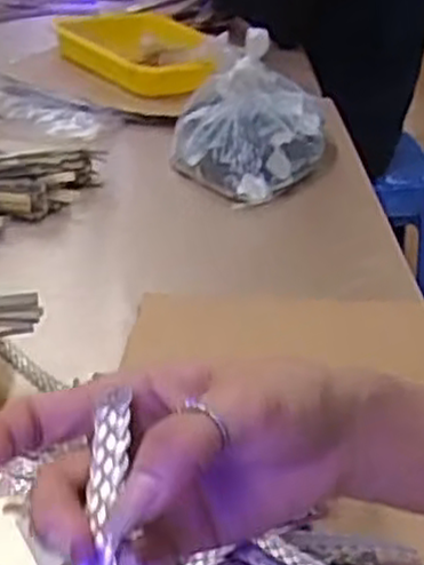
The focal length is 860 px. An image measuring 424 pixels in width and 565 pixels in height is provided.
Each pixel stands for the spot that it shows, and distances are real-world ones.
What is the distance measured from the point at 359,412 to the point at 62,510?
11.9cm

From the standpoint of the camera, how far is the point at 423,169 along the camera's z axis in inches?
61.26

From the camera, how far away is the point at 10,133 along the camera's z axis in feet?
3.419

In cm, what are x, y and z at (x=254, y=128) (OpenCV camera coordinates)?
(4.3, -15.4, 89.8)

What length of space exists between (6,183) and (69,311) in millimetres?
198

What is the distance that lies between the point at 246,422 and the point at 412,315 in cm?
45.9

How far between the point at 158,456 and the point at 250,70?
0.720m

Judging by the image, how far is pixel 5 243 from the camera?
809 mm

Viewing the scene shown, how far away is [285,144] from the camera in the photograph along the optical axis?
2.948 ft

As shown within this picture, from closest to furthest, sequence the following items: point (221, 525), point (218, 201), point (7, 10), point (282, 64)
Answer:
point (221, 525), point (218, 201), point (282, 64), point (7, 10)

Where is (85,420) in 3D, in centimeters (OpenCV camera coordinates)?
(-4.4, 4.8, 29.6)

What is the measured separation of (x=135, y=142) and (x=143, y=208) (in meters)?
0.136

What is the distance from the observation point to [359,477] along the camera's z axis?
323 mm

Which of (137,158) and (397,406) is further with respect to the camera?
(137,158)

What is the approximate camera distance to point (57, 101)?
3.472ft

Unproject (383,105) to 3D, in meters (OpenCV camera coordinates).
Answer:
(0.294, -0.299, 1.519)

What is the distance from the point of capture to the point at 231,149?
0.893 metres

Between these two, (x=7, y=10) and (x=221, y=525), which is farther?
(x=7, y=10)

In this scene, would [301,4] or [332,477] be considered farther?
[301,4]

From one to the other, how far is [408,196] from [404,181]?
0.094 feet

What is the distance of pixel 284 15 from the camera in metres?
1.331

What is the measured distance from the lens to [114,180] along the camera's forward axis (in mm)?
921

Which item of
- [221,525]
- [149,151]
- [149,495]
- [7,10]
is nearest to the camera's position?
[149,495]
